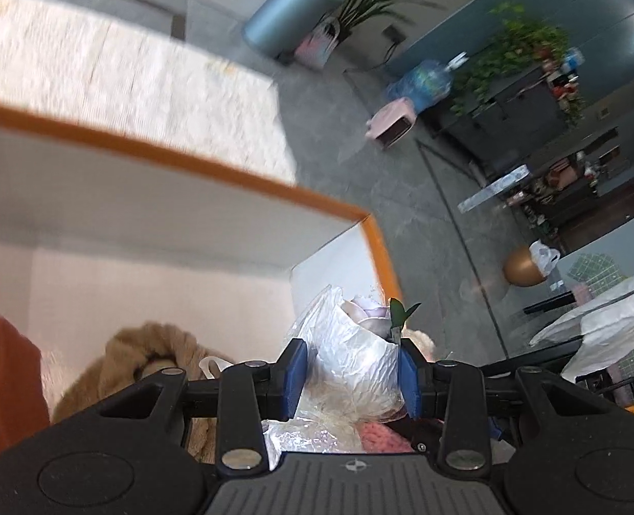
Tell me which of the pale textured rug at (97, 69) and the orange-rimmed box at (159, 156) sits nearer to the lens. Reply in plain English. Looking at the pale textured rug at (97, 69) and the orange-rimmed box at (159, 156), what sits nearer the lens is the orange-rimmed box.
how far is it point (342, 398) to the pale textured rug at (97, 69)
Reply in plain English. The distance of point (342, 398) from the pale textured rug at (97, 69) is about 14.1 inches.
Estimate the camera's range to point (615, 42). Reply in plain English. Point (615, 42) has a depth from the camera of 81.3 inches.
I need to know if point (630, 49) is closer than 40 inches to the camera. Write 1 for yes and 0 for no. 0
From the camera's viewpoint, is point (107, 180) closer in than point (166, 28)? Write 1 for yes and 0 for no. 1
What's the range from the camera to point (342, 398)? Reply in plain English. The image puts point (342, 398) at a depth of 5.4 inches.
